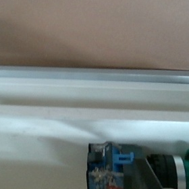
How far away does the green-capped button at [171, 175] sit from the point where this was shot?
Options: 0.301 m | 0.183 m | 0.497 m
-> 0.183 m
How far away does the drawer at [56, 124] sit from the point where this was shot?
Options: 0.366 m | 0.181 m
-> 0.181 m
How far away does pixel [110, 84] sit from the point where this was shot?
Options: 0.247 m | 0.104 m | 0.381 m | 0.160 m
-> 0.247 m
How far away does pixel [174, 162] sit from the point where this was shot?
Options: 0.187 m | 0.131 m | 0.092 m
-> 0.187 m
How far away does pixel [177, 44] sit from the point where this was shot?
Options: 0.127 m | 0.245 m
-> 0.245 m
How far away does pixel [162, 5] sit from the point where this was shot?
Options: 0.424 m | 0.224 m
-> 0.224 m
